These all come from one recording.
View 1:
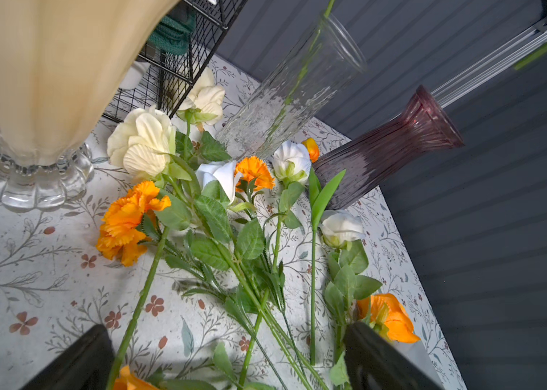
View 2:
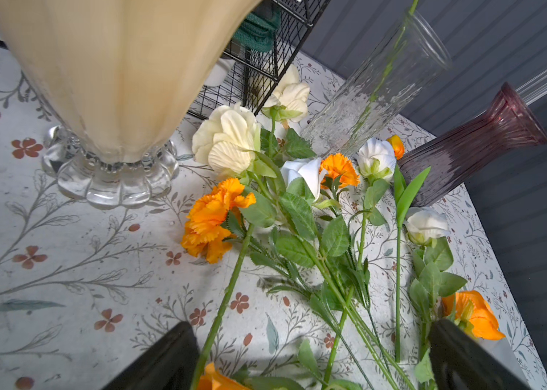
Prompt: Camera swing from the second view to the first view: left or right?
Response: right

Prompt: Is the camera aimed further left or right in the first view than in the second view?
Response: right

